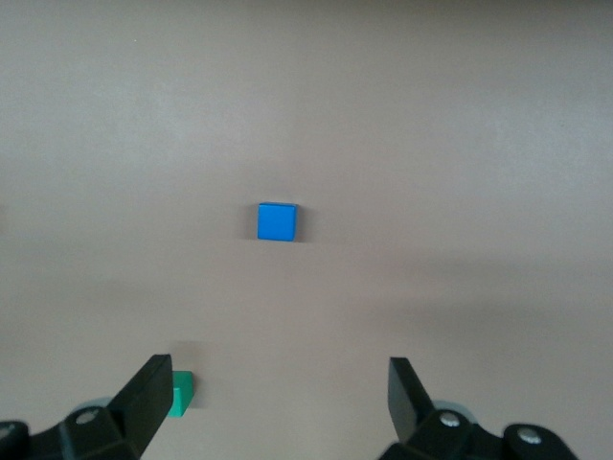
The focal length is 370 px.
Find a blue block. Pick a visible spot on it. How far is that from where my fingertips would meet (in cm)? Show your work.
Where the fingertips would meet: pixel (284, 366), depth: about 16.4 cm
Blue block: pixel (275, 216), depth: about 51.6 cm
Ahead = object depth - fingertip depth = 51.6 - 16.4 = 35.2 cm
Right of the fingertips: about -3.6 cm
Down from the fingertips: about -8.1 cm
Distance = sqrt(ahead^2 + right^2 + down^2) = sqrt(35.2^2 + (-3.6)^2 + (-8.1)^2) = 36.3 cm
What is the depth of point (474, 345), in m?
0.588
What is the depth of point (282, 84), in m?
0.531
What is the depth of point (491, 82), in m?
0.523
